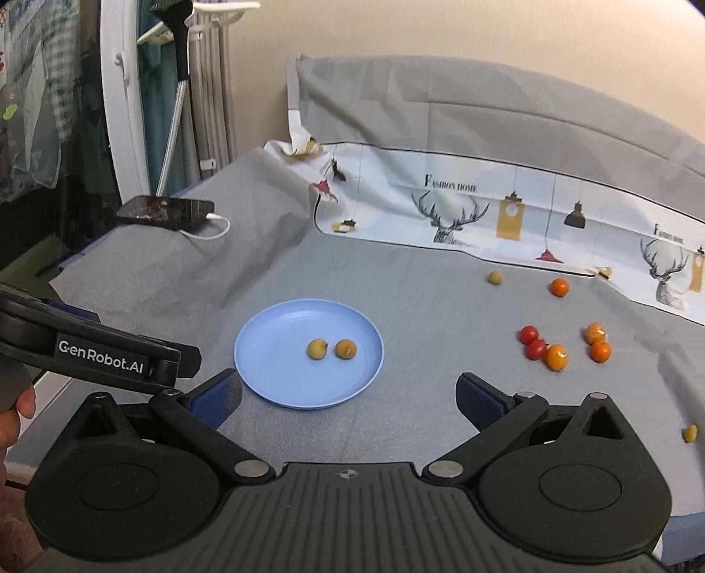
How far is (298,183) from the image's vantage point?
0.618m

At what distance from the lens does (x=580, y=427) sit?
0.207 feet

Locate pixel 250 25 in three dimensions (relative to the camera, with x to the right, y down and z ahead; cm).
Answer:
(-34.3, -93.1, 81.2)

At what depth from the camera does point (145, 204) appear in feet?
1.444

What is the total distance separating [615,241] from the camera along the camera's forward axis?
60.8 cm

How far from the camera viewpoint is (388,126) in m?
0.709

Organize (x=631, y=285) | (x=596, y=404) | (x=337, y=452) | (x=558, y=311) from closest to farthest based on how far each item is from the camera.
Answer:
(x=596, y=404) < (x=337, y=452) < (x=558, y=311) < (x=631, y=285)

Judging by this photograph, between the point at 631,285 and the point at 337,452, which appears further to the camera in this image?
the point at 631,285

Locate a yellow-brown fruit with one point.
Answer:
(690, 433)

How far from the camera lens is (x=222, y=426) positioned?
0.355 metres

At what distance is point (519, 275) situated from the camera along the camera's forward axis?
0.618m

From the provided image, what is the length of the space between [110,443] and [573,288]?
74.4 centimetres

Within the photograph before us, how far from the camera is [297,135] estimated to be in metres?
0.634

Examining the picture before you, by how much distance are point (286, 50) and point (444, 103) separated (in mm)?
584

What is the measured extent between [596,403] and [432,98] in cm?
77.3

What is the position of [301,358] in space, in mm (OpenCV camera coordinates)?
(-67, 84, 441)

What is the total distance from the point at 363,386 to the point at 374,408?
0.111 ft
